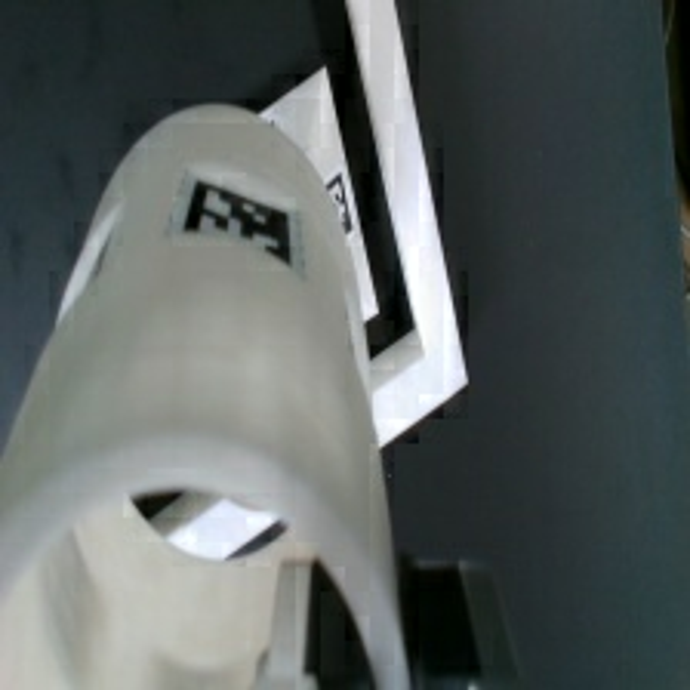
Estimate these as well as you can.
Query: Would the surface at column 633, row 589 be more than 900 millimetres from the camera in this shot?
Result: no
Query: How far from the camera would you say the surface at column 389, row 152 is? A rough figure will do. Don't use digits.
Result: two hundred fifty-five millimetres
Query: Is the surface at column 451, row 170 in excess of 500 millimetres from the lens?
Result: no
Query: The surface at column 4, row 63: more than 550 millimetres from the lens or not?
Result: no
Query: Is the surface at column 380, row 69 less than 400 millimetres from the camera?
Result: yes
